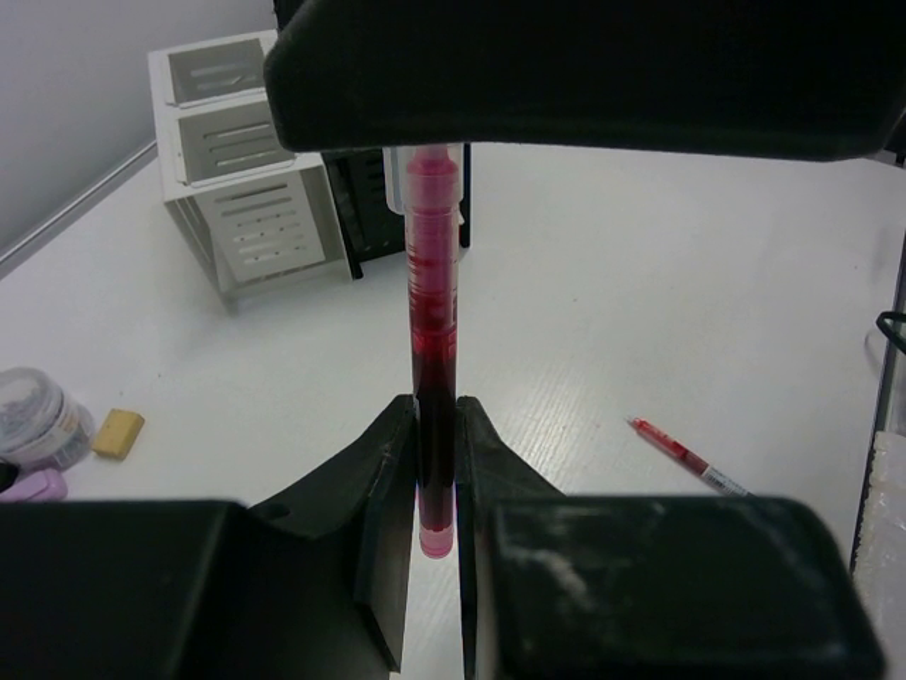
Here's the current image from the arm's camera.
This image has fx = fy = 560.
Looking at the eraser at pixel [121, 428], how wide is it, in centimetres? 2.5 centimetres
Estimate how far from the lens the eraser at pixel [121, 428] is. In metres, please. 0.398 metres
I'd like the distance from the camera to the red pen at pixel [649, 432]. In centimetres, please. 39.9 centimetres
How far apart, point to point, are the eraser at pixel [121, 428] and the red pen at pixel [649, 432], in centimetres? 38.3 centimetres
